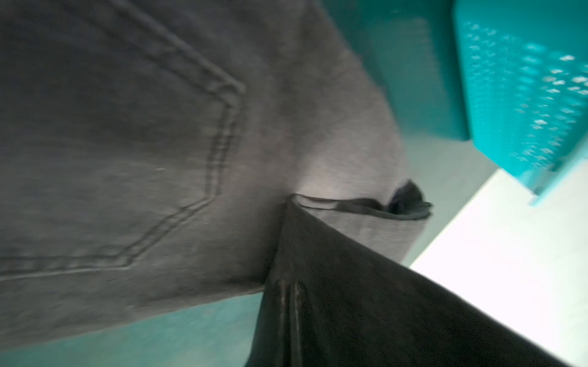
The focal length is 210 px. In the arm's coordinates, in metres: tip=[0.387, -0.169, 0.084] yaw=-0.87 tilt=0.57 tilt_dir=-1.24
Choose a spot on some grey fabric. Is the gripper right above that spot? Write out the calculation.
Grey fabric: at (178, 111)
Where the gripper would land: (242, 204)
Error right in the image ≈ -0.020 m
Error up in the image ≈ 0.064 m
Image right, in the arm's axes = (cos(yaw), sin(yaw)) = (cos(-0.87), sin(-0.87)) = (0.645, -0.764)
Image up, in the arm's axes = (-sin(yaw), cos(yaw)) = (0.764, 0.645)
Move = error right × image right + error up × image up = -0.020 × (0.645, -0.764) + 0.064 × (0.764, 0.645) = (0.036, 0.057) m
Target = tip + move = (0.387, -0.169) + (0.036, 0.057) = (0.423, -0.112) m
Length of the move = √(0.036² + 0.057²) = 0.067 m
Lined up (within 0.02 m)? 0.067 ≥ 0.02, so no
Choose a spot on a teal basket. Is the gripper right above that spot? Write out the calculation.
Teal basket: at (521, 41)
Where the gripper would land: (242, 204)
Error right in the image ≈ 0.169 m
Error up in the image ≈ 0.084 m
Image right, in the arm's axes = (cos(yaw), sin(yaw)) = (cos(-0.87), sin(-0.87)) = (0.645, -0.764)
Image up, in the arm's axes = (-sin(yaw), cos(yaw)) = (0.764, 0.645)
Move = error right × image right + error up × image up = 0.169 × (0.645, -0.764) + 0.084 × (0.764, 0.645) = (0.173, -0.075) m
Target = tip + move = (0.387, -0.169) + (0.173, -0.075) = (0.560, -0.244) m
Length of the move = √(0.173² + (-0.075)²) = 0.189 m
Lined up (within 0.02 m)? 0.189 ≥ 0.02, so no
